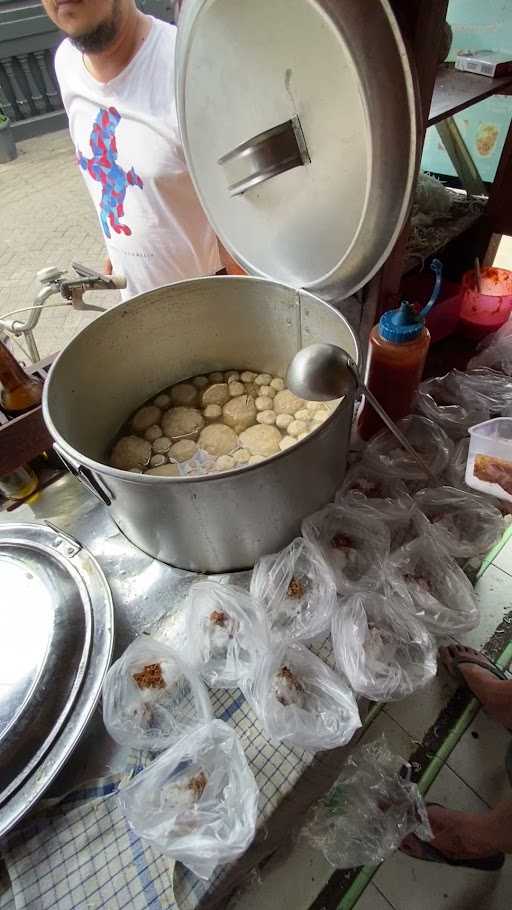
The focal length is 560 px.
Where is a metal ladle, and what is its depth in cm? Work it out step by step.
Pixel: (338, 382)
Endpoints: (298, 352), (434, 478)
Size in the image = √((434 - 298)² + (478 - 352)²) = 185 px
True size ≈ 19.0 cm
Distance from the camera = focal length · true size / size in the image = 560 · 19.0 / 185 = 57.5 cm
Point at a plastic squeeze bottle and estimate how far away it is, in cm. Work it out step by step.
Pixel: (397, 361)
Endpoints: (365, 439), (435, 259)
Size in the image = √((435 - 365)² + (439 - 259)²) = 193 px
True size ≈ 25.2 cm
Distance from the camera = focal length · true size / size in the image = 560 · 25.2 / 193 = 73.1 cm
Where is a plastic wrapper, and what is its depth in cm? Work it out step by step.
Pixel: (197, 800)
Endpoints: (175, 858), (223, 724)
Size in the image = √((223 - 175)² + (858 - 724)²) = 142 px
True size ≈ 14.1 cm
Distance from the camera = focal length · true size / size in the image = 560 · 14.1 / 142 = 55.6 cm
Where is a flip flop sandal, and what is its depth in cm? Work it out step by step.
Pixel: (453, 861)
Endpoints: (400, 847), (501, 867)
Size in the image = √((501 - 400)² + (867 - 847)²) = 103 px
True size ≈ 13.8 cm
Distance from the camera = focal length · true size / size in the image = 560 · 13.8 / 103 = 75.0 cm
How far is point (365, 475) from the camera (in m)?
0.77
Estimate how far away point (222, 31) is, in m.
0.60
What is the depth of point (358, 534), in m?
0.70
